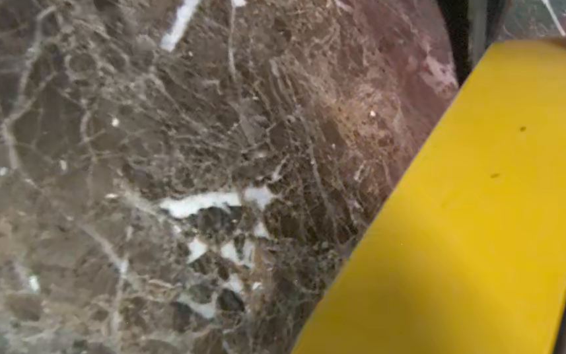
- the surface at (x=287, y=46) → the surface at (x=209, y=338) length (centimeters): 11.3
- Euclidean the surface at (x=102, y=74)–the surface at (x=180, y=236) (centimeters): 5.4
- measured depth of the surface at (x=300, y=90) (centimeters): 18.3
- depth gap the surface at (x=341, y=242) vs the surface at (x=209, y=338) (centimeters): 3.3
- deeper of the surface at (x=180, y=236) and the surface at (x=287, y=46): surface at (x=287, y=46)
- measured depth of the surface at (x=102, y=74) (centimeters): 14.9
